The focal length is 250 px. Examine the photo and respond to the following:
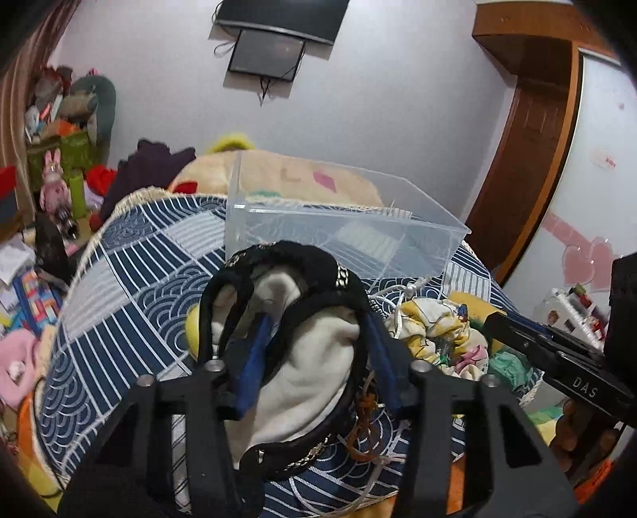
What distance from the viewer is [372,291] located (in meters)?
0.23

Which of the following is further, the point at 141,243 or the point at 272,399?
the point at 141,243

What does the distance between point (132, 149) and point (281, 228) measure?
65.61 inches

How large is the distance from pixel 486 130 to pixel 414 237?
2.32 metres

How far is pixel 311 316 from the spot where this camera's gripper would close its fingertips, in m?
0.02

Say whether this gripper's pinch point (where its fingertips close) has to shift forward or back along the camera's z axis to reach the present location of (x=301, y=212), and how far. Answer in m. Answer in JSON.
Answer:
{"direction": "forward", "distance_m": 0.042}

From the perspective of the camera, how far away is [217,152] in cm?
132.4

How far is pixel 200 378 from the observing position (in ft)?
0.22

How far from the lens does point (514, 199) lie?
1526 millimetres

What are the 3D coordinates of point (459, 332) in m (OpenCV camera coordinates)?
(0.093, 0.050, 0.137)

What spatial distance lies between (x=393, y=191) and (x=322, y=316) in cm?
30.8

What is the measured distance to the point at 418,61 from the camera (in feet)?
3.95

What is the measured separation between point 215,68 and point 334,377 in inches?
62.95

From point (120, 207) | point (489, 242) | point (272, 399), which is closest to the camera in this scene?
point (272, 399)

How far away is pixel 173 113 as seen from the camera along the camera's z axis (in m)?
1.10

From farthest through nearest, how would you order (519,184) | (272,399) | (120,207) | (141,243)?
(519,184) → (120,207) → (141,243) → (272,399)

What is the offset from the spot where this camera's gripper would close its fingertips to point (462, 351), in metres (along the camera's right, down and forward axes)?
(0.096, 0.028, 0.004)

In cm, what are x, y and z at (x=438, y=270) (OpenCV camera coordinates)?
(14.3, 1.5, 27.0)

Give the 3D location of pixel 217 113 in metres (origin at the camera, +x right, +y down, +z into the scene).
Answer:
(-0.607, -0.866, 1.198)

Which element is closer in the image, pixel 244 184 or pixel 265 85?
pixel 244 184

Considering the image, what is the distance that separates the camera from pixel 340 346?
0.11 m

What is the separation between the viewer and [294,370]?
10.1 centimetres

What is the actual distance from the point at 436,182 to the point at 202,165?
1.85 meters

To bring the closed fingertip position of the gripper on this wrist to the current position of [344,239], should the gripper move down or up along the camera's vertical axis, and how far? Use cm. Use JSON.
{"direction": "up", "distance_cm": 5.0}

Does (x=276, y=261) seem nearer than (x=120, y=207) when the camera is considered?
Yes

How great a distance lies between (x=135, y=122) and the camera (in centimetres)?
103.5

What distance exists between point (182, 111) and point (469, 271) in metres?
1.60
